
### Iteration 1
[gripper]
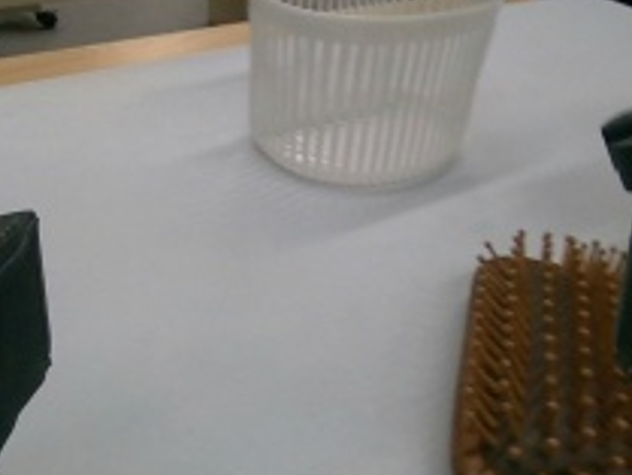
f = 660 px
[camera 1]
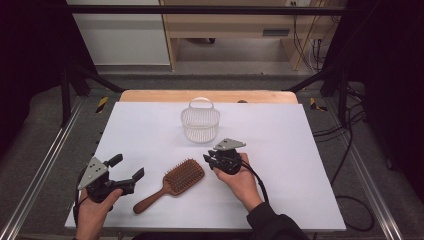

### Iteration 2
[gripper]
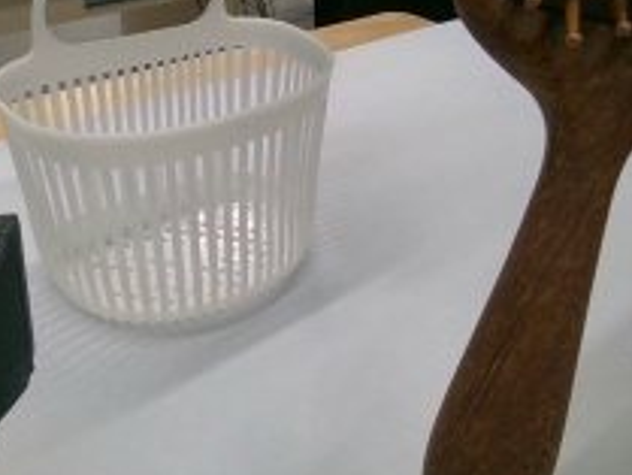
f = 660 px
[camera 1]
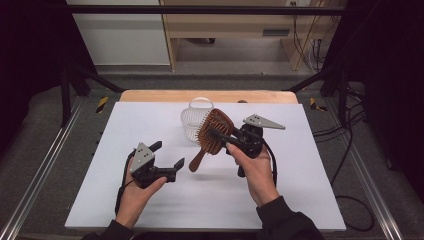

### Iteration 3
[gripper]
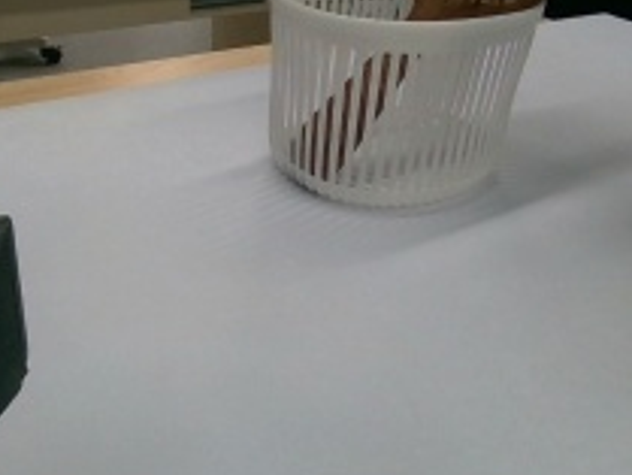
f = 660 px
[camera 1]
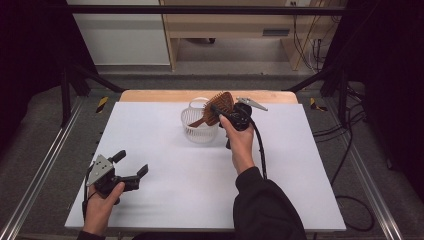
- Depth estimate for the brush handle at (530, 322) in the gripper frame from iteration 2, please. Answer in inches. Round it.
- 6 inches
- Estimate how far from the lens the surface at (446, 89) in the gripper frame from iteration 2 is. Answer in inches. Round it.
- 19 inches
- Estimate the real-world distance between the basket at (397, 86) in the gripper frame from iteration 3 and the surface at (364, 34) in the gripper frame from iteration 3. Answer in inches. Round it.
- 1 inch
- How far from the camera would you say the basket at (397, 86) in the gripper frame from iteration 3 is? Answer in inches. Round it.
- 11 inches
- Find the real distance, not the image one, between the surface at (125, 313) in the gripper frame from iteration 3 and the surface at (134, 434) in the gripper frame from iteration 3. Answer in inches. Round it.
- 2 inches
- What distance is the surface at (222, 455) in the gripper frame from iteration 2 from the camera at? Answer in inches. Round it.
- 9 inches
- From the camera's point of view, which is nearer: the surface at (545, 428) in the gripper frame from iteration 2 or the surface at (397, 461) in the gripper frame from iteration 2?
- The surface at (545, 428) in the gripper frame from iteration 2
